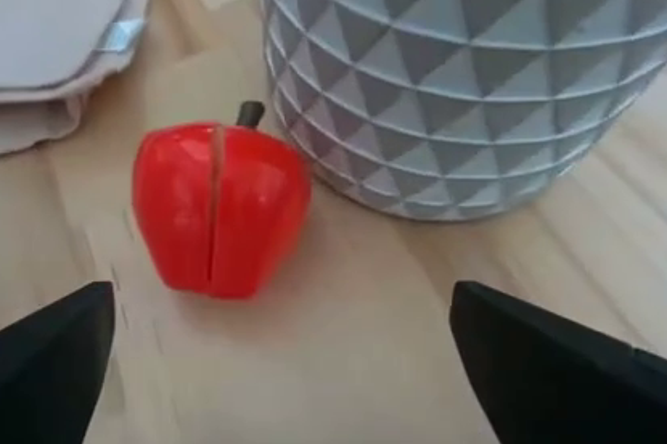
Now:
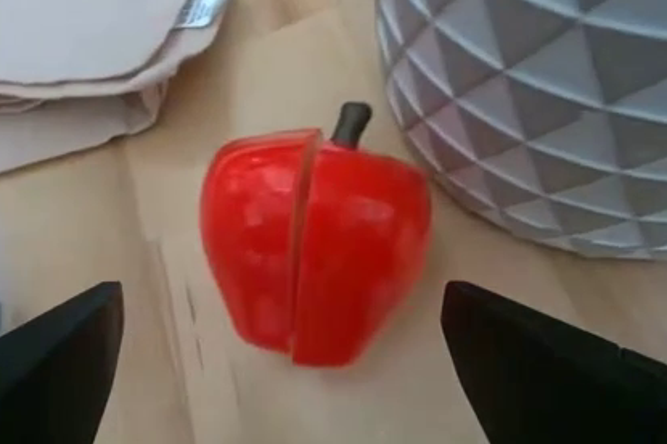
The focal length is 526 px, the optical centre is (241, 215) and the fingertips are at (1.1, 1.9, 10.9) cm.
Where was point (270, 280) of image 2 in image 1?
[192, 232]
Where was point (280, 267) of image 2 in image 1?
[199, 221]
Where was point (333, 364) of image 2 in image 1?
[241, 296]
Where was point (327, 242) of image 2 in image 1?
[236, 199]
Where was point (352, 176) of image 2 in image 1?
[255, 147]
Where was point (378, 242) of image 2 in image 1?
[275, 199]
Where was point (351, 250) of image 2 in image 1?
[256, 205]
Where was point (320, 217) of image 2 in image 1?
[231, 181]
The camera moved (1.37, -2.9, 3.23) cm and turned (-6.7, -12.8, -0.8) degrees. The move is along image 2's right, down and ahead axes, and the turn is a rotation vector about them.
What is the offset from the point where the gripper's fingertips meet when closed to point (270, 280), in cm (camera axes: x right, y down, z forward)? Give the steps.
In image 1: (192, 232)
Lens distortion: small
Without the rotation = (192, 232) rotated by (6.7, 12.8, 0.8) degrees = (310, 170)
Shift in y = 170 - 280 = -110 px
Pixels from centre = 170 - 215 = -45 px
Depth = (focal length × move down - pixels from centre × move ahead) / shift = (526 × (-2.9) - (-45) × 3.23) / (-110) = (-1525.4 - (-145.35)) / (-110) = -1380.05 / (-110) = 12.5 cm
Right of the camera = (x - centre x) × depth / focal length = (270 - 241) × 12.5 / 526 = 0.7 cm
Down from the camera = (y - centre y) × depth / focal length = (280 - 215) × 12.5 / 526 = 1.5 cm
Offset = (right, down, depth) - fingertips = (0.7, 1.5, 12.5) - (1.1, 1.9, 10.9) = (-0.4, -0.4, 1.6) cm
Between the fingers? no
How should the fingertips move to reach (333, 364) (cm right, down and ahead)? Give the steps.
In image 1: (241, 296)
Lens distortion: small
Without the rotation = (241, 296) rotated by (6.7, 12.8, 0.8) degrees = (359, 236)
Shift in y = 236 - 364 = -128 px
Pixels from centre = 236 - 215 = 21 px
Depth = (focal length × move down - pixels from centre × move ahead) / shift = (526 × (-2.9) - 21 × 3.23) / (-128) = (-1525.4 - 67.83) / (-128) = -1593.23 / (-128) = 12.4 cm
Right of the camera = (x - centre x) × depth / focal length = (333 - 241) × 12.4 / 526 = 2.2 cm
Down from the camera = (y - centre y) × depth / focal length = (364 - 215) × 12.4 / 526 = 3.5 cm
Offset = (right, down, depth) - fingertips = (2.2, 3.5, 12.4) - (1.1, 1.9, 10.9) = (1.1, 1.6, 1.5) cm
Between the fingers? no
